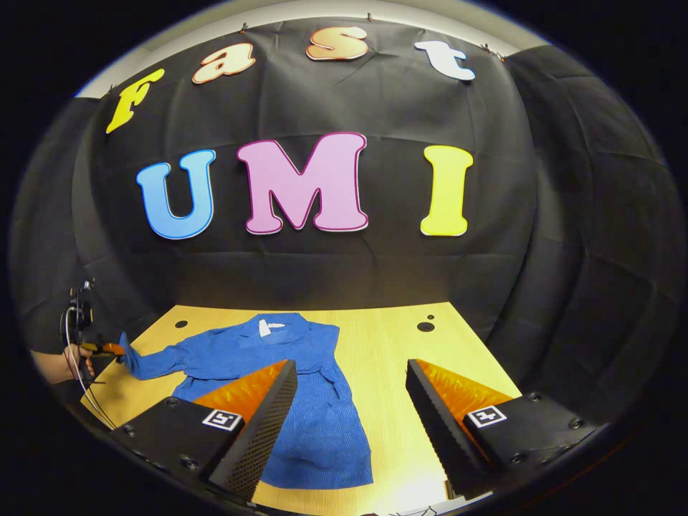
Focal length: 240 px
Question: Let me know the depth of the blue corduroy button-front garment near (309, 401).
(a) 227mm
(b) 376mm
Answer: b

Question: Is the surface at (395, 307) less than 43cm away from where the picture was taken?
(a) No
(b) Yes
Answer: a

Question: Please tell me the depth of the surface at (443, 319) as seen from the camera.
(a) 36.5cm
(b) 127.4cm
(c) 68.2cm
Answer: c

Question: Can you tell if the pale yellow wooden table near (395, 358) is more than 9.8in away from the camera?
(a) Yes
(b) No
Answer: a

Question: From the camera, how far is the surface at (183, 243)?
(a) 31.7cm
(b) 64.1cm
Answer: b

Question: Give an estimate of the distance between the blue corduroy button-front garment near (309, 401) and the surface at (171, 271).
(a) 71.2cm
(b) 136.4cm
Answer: a

